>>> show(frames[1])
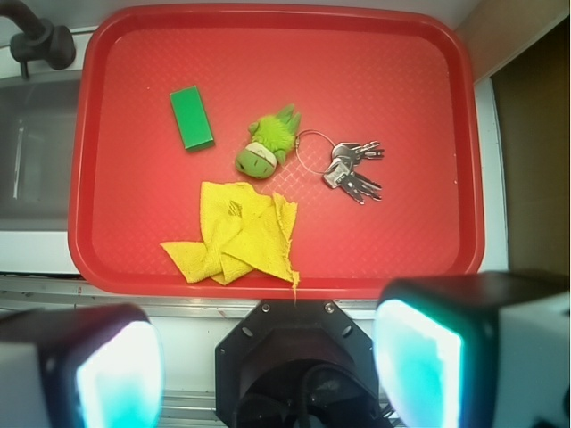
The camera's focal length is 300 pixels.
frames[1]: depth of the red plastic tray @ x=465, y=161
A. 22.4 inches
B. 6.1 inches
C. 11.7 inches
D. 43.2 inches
C. 11.7 inches
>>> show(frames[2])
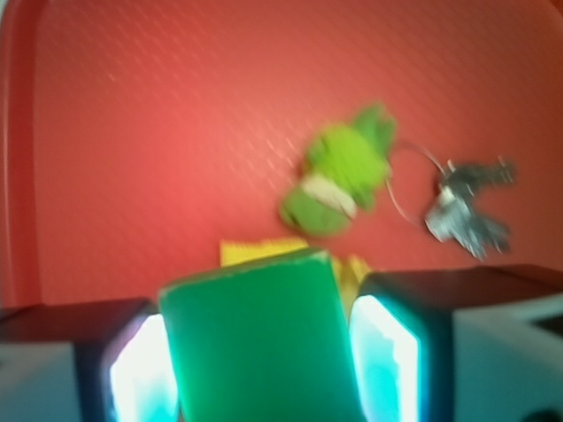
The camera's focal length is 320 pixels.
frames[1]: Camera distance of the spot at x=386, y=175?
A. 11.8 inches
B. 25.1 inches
A. 11.8 inches
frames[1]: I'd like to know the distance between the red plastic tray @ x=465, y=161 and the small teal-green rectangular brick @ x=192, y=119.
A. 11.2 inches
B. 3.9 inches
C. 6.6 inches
A. 11.2 inches
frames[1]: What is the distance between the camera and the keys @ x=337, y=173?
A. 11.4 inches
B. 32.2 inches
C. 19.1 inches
A. 11.4 inches
